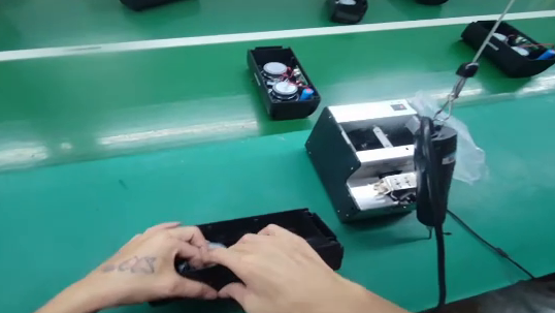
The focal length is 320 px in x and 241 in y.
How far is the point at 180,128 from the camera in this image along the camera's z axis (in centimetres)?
58.9

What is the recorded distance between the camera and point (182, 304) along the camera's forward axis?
15.64 inches

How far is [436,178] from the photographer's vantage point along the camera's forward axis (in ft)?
1.147

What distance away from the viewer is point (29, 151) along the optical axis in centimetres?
51.9

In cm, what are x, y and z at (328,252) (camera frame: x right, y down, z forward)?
(5.7, 14.6, 39.1)

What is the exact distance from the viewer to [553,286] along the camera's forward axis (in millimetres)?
915

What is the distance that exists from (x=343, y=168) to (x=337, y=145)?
0.042 metres

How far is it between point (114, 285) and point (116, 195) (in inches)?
9.29

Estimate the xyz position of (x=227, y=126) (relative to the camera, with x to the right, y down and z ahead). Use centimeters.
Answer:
(-9.6, -7.6, 60.5)

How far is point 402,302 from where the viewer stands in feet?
1.414

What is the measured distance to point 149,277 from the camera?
301 mm

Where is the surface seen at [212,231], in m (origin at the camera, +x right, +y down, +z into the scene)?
(-0.089, 0.132, 0.437)

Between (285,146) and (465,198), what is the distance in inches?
12.46

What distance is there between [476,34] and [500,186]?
0.619m

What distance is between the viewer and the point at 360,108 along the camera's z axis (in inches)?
18.16

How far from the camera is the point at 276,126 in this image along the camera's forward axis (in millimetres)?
632
